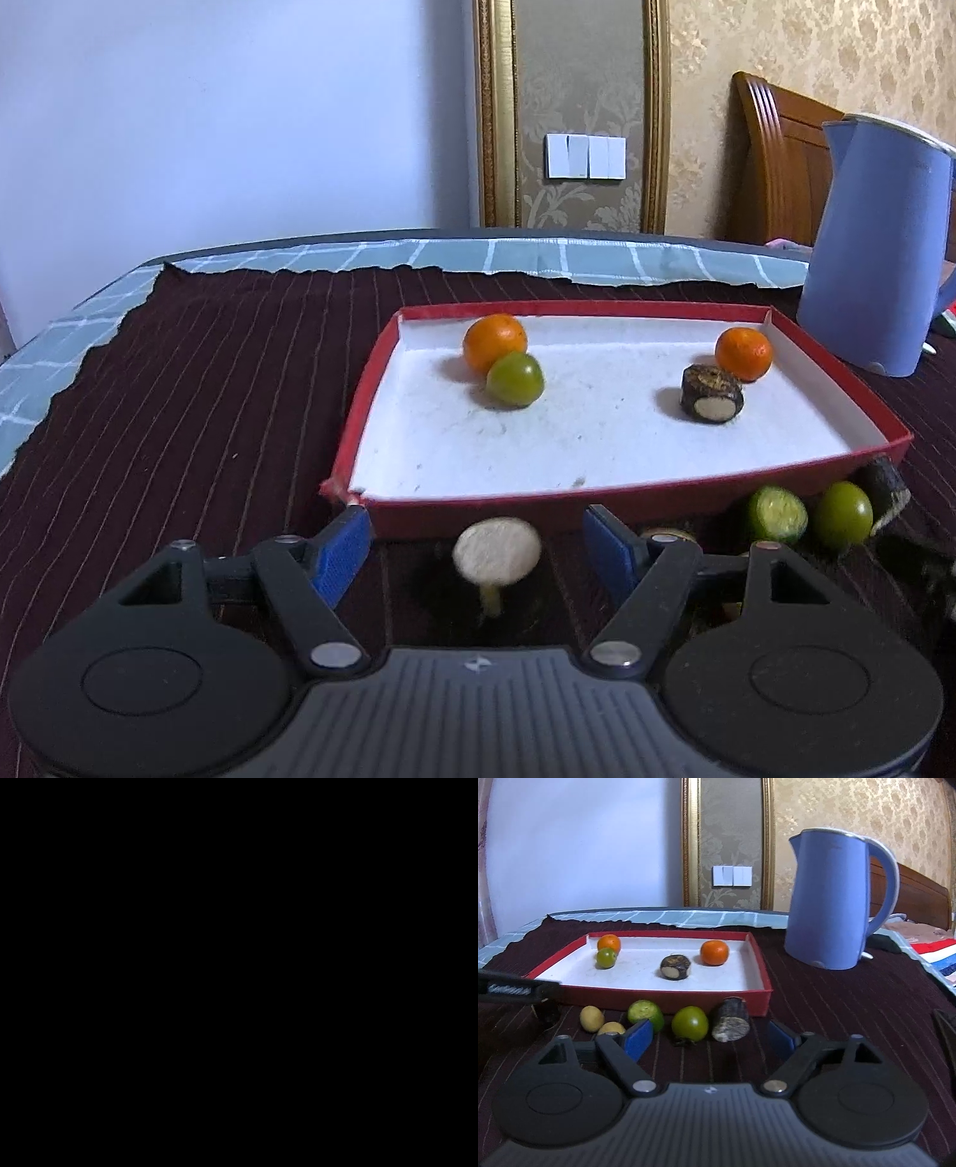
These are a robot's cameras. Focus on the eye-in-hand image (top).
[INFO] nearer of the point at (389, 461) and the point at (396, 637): The point at (396, 637)
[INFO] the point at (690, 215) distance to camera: 40 inches
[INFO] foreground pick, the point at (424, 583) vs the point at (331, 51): The point at (424, 583)
